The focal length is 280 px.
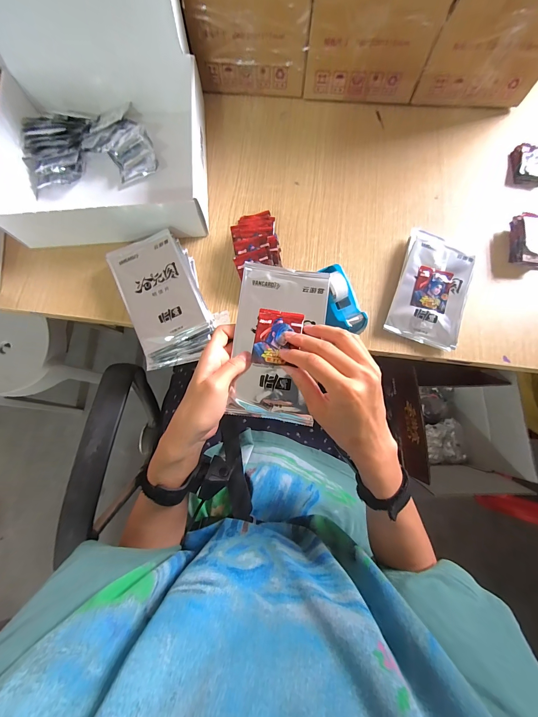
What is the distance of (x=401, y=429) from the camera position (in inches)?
38.56

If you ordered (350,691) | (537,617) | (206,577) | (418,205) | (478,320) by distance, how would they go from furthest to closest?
(537,617) → (418,205) → (478,320) → (206,577) → (350,691)

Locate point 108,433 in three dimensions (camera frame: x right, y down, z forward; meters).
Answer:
(-0.256, 0.121, 0.454)

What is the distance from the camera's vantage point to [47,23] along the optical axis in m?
0.439

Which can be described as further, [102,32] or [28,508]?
[28,508]

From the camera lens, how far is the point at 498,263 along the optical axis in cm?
47.5

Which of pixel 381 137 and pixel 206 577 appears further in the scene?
pixel 381 137

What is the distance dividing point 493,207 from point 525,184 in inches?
3.06

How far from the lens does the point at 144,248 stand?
0.442 m

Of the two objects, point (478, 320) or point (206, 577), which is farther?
point (478, 320)

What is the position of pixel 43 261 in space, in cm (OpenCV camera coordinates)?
(-38.6, -16.6, 48.4)

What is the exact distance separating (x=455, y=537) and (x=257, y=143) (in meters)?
1.446

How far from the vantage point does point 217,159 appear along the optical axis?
519 mm

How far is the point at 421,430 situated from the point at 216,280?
0.734 metres

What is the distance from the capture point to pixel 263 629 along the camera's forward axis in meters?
0.252

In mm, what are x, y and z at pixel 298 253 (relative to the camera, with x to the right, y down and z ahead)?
(50, -179, 482)

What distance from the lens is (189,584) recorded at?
26.7cm

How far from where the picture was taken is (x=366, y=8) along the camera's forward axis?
417mm

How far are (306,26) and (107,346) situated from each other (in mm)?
1170

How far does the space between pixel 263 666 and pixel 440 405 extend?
1.090 meters

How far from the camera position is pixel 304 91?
20.93 inches

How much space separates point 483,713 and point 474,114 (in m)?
0.824

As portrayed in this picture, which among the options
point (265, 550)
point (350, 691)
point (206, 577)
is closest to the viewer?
point (350, 691)
